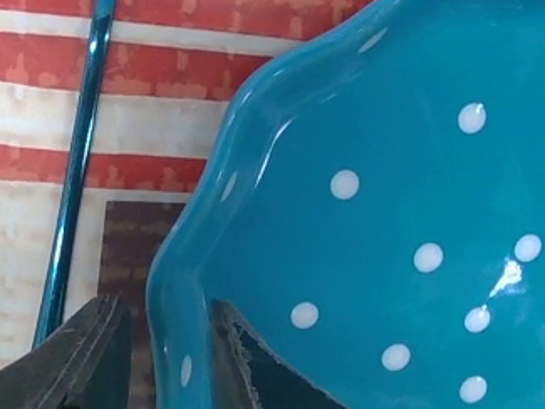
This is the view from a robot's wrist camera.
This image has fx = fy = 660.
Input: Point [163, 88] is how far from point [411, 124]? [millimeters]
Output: ~64 mm.
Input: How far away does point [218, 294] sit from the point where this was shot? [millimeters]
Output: ~172 mm.
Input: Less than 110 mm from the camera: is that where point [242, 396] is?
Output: Yes.
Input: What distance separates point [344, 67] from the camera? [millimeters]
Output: ~161 mm.
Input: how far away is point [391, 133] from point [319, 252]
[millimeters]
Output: ~36 mm.
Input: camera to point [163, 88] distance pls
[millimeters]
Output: ~162 mm.
